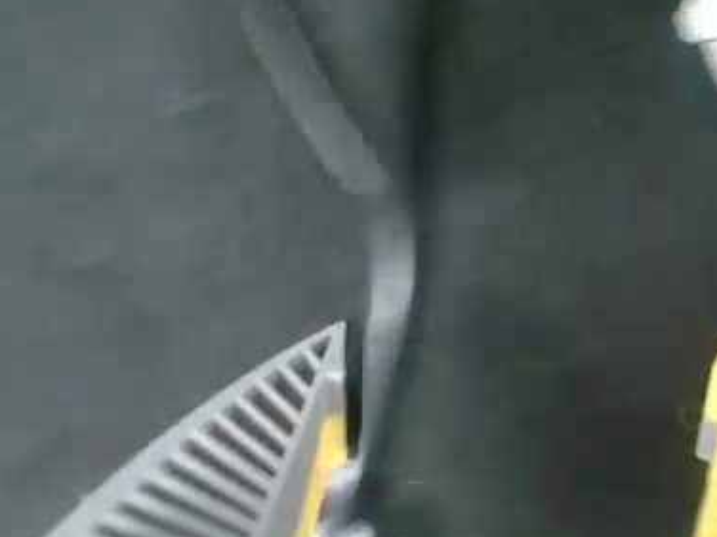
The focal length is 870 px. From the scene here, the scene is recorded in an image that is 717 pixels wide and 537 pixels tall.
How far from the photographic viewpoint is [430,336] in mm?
159

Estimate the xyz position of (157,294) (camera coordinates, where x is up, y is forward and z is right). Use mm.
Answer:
(-5, 158, -36)

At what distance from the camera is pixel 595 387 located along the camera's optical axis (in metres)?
0.162

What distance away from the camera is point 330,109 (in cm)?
14.1

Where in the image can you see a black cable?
[378,16]

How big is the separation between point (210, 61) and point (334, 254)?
3.9cm

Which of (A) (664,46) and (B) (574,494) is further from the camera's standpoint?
(B) (574,494)

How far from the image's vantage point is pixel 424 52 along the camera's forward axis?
0.136 m

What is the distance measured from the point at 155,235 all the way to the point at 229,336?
2.3 centimetres

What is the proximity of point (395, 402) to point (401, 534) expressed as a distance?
1.25 inches

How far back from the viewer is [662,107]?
138mm

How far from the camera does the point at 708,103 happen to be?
137mm

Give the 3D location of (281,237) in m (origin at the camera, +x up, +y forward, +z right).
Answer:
(0.006, 0.152, -0.013)

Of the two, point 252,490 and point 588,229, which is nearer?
point 252,490

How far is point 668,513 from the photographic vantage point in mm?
174

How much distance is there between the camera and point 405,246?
15.1 centimetres

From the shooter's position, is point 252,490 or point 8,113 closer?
point 252,490

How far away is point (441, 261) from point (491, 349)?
2.0cm
